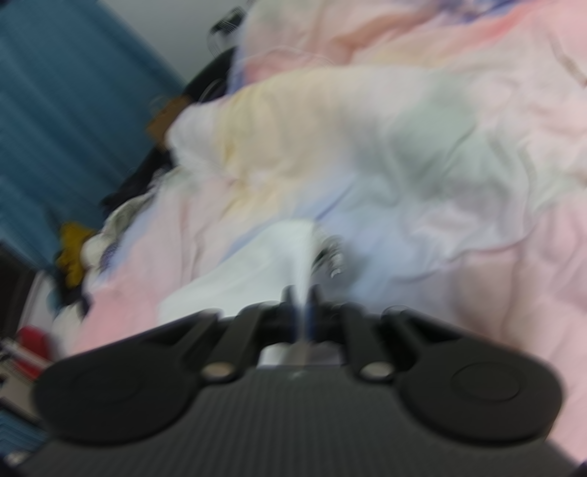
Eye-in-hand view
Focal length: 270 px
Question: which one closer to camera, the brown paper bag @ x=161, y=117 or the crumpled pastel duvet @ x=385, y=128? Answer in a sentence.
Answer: Between the brown paper bag @ x=161, y=117 and the crumpled pastel duvet @ x=385, y=128, the one more in the foreground is the crumpled pastel duvet.

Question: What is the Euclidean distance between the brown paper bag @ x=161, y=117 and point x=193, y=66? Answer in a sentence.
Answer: Between the brown paper bag @ x=161, y=117 and point x=193, y=66, the distance is 0.473 m.

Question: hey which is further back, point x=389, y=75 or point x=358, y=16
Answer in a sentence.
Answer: Between point x=389, y=75 and point x=358, y=16, the object deeper in the scene is point x=358, y=16.

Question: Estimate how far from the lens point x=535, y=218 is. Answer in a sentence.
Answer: Point x=535, y=218 appears at a camera distance of 0.112 m.

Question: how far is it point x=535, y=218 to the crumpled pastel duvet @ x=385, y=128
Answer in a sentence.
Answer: The distance separating point x=535, y=218 and the crumpled pastel duvet @ x=385, y=128 is roughly 0.126 m.

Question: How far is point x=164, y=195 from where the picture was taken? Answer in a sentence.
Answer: Seen from the camera, point x=164, y=195 lies at a depth of 0.455 m.

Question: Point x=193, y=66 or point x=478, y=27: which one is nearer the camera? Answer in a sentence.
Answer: Between point x=478, y=27 and point x=193, y=66, the nearer to the camera turns out to be point x=478, y=27.

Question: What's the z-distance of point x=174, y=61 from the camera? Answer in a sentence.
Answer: Looking through the camera, point x=174, y=61 is about 1.351 m away.

